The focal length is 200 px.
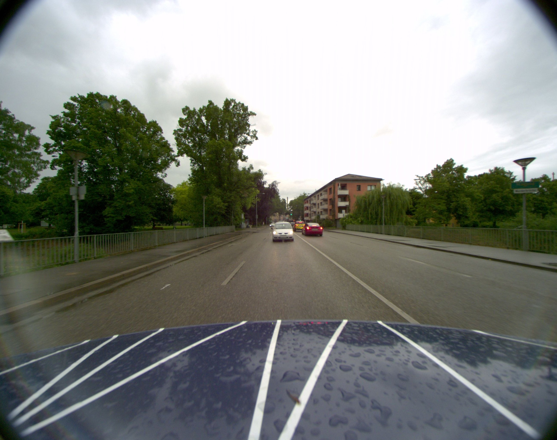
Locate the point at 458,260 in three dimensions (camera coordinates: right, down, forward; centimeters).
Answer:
(745, 161, 817)

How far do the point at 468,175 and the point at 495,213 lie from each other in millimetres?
9982

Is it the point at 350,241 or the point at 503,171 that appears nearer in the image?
the point at 350,241

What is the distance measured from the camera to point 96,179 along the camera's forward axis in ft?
88.9

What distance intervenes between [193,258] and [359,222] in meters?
29.8

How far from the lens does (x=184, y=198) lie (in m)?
44.3

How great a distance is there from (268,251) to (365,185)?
43.5 meters

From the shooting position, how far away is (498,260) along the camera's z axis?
7704mm

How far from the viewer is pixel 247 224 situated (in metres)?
49.3

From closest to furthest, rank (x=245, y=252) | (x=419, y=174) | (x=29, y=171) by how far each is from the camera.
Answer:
(x=245, y=252), (x=419, y=174), (x=29, y=171)

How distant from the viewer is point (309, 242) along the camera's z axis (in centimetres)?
1510

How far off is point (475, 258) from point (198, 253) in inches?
518

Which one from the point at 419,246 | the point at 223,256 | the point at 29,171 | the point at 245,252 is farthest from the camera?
the point at 29,171

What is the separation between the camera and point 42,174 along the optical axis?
4338 centimetres

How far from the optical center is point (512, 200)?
3596 centimetres

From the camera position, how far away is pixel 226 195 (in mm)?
28625

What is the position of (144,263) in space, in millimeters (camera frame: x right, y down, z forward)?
(-5524, 1664, 7974)

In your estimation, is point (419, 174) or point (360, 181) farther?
point (360, 181)

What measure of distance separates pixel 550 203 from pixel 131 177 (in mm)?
74903

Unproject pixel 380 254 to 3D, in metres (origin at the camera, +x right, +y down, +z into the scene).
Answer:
(4.97, 1.58, 9.59)

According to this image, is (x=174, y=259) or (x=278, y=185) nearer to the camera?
(x=174, y=259)

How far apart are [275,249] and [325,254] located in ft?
10.7

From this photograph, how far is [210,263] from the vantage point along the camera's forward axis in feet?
26.7
